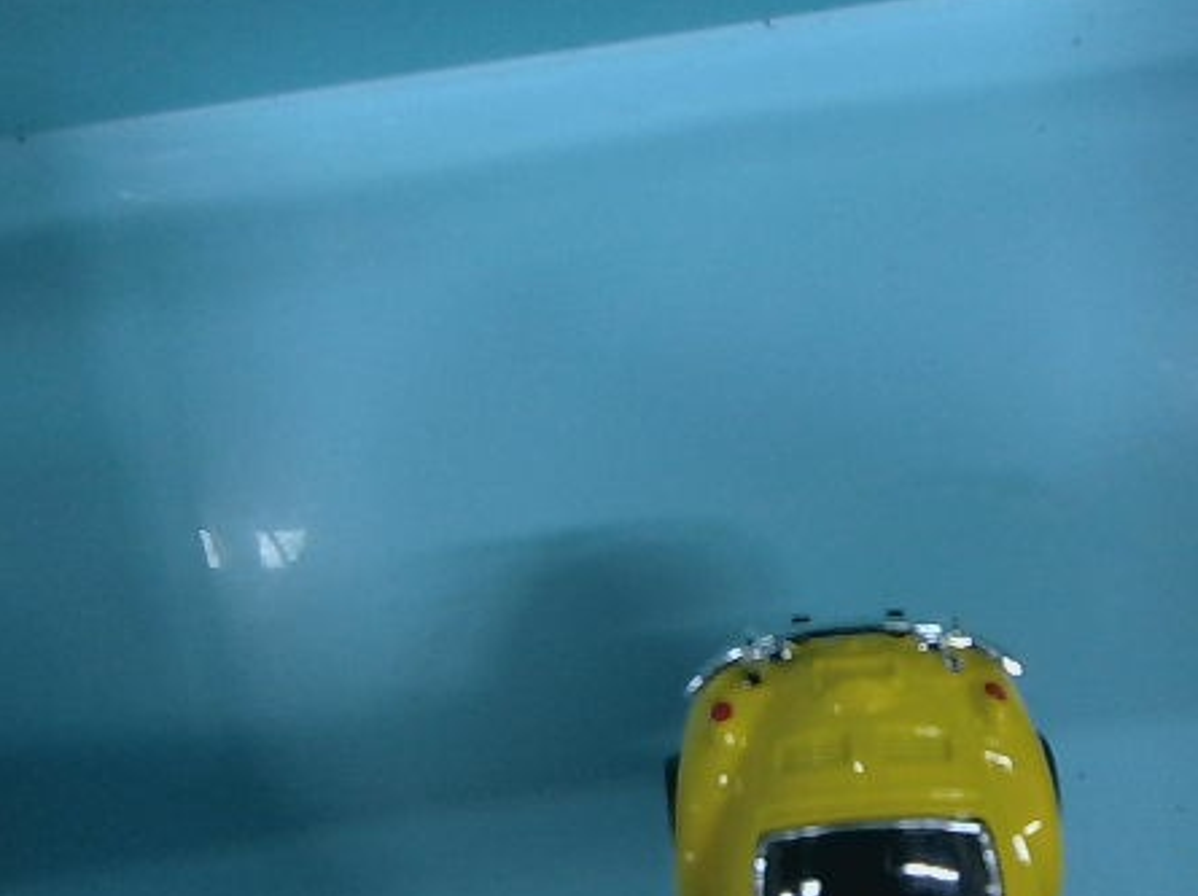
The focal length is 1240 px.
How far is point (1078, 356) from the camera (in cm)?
20.7
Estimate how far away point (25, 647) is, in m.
0.212
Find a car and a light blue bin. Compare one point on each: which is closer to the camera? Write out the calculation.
Car: pixel (862, 776), depth ≈ 12.7 cm
Light blue bin: pixel (550, 211), depth ≈ 20.7 cm
Depths: 12.7 < 20.7
Closer to the camera: car
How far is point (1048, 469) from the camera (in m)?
0.208
